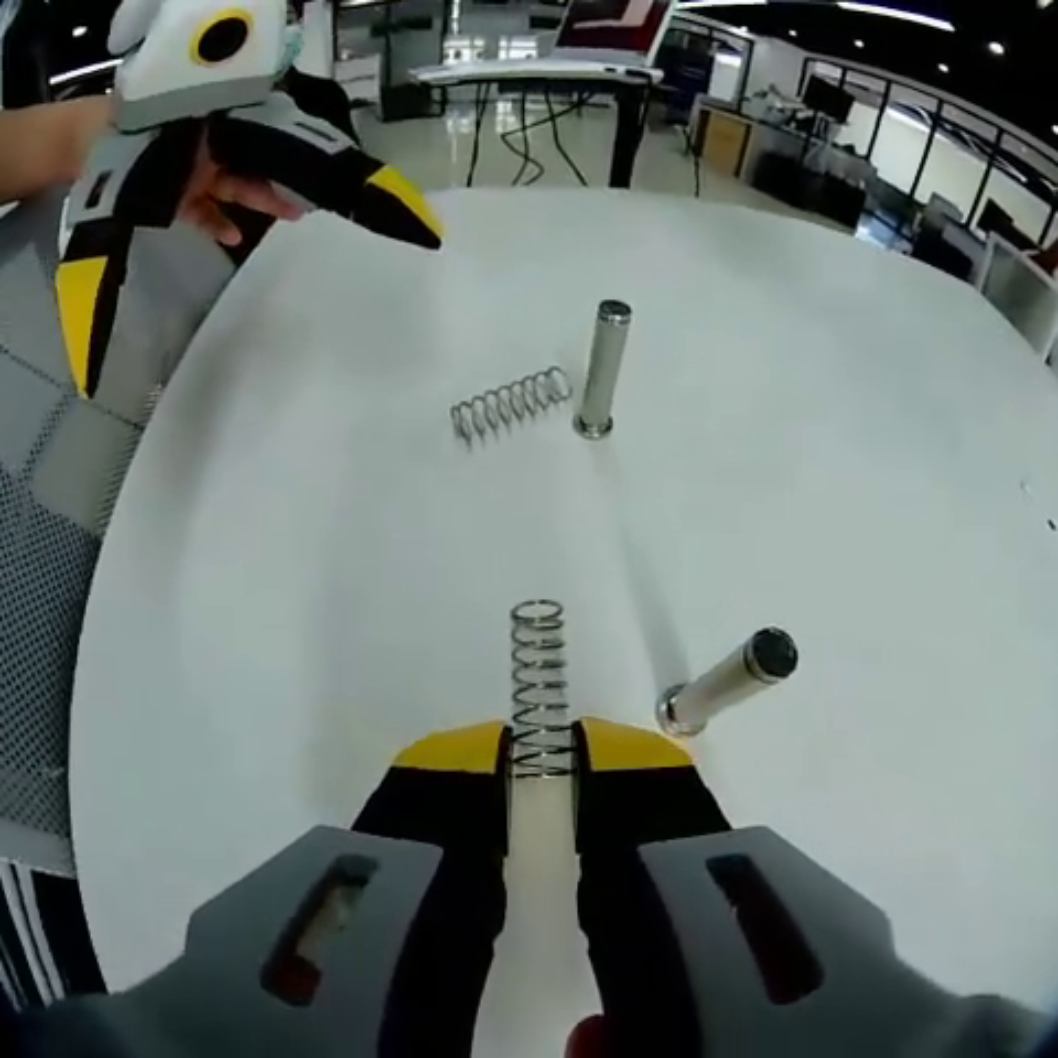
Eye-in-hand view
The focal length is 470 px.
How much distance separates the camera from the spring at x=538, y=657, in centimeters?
The depth is 13.5 cm.
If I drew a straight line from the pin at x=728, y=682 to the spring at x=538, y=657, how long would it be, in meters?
0.061 m
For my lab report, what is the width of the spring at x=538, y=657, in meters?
Probably around 0.016 m.
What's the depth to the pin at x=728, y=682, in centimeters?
Roughly 8.9 cm.
